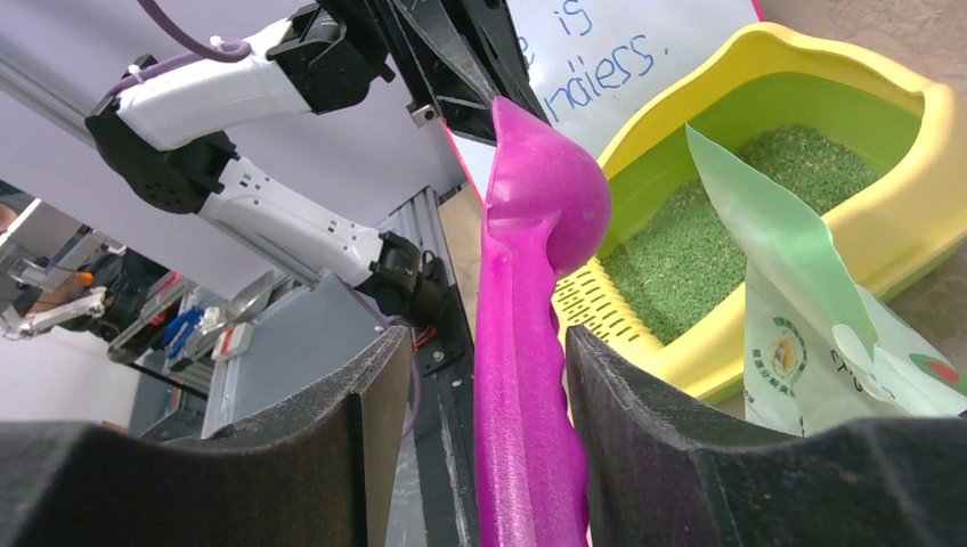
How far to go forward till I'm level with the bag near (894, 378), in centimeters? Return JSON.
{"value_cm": 0.8}
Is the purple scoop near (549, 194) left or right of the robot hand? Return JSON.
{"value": "right"}
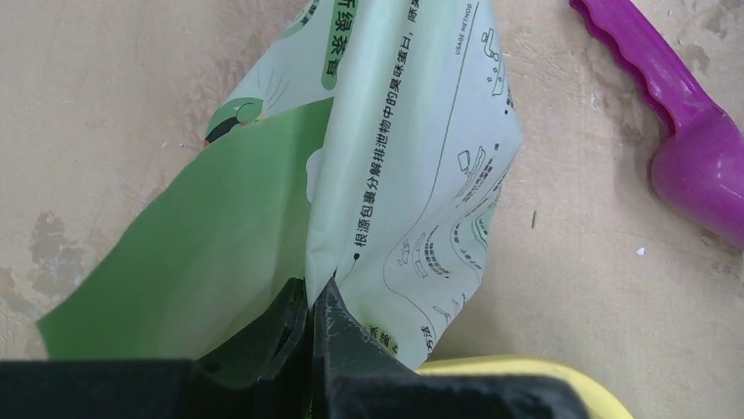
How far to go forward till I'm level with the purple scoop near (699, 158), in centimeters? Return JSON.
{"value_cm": 10.8}
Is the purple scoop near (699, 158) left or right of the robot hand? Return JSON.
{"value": "right"}
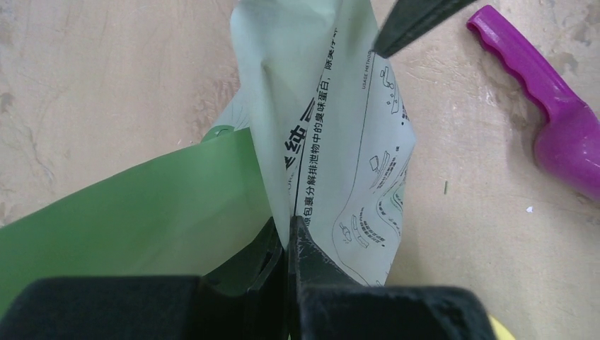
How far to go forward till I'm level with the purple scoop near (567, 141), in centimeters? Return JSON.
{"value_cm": 9.3}
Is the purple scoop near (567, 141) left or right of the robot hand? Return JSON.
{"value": "right"}
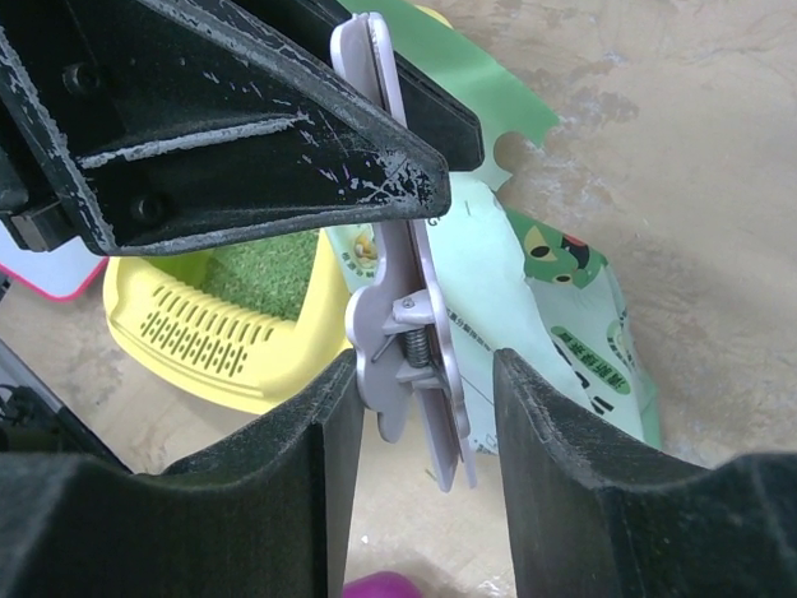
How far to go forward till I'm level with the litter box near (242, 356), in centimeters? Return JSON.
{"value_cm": 15.0}
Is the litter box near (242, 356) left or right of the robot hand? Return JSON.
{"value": "left"}
